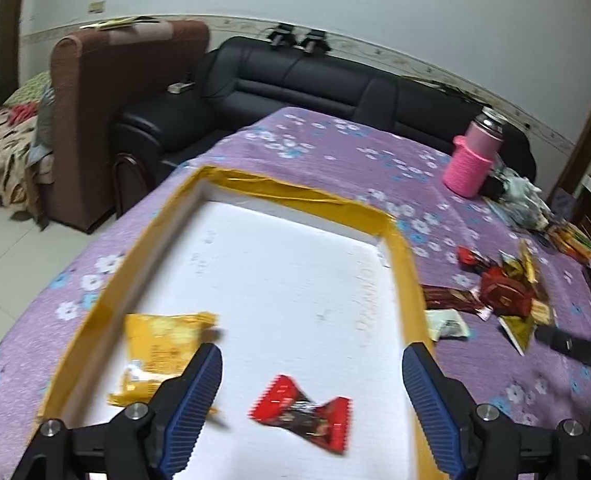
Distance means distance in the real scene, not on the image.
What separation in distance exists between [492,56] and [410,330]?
5.923 ft

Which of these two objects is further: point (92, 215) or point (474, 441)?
point (92, 215)

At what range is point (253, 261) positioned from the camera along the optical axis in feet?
0.971

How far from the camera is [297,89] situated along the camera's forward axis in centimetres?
142.6

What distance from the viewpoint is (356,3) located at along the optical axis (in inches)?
52.75

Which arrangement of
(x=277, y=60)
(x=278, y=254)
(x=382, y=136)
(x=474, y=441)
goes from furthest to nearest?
(x=277, y=60) → (x=382, y=136) → (x=278, y=254) → (x=474, y=441)

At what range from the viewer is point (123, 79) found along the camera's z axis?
3.517ft

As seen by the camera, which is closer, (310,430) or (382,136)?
(310,430)

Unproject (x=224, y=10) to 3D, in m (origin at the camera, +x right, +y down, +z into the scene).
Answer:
(-0.424, -1.335, 1.471)

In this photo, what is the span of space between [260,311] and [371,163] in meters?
0.417

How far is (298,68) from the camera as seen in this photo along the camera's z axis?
1.391 m

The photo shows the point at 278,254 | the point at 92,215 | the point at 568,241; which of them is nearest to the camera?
the point at 278,254

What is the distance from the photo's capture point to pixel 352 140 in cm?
65.9

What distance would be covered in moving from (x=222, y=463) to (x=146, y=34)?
1.480 m

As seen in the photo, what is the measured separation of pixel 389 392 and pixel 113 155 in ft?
4.631

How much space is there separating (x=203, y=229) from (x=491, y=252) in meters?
0.407

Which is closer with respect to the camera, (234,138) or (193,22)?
(234,138)

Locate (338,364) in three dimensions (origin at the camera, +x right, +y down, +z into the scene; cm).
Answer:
(3.2, 9.4, 22.9)

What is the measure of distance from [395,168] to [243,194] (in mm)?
359

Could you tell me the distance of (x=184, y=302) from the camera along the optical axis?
9.45 inches

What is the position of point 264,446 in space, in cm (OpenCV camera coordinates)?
(-2.1, 12.6, 16.7)

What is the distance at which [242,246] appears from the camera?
309mm

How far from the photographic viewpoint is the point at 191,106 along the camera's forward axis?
53.34 inches
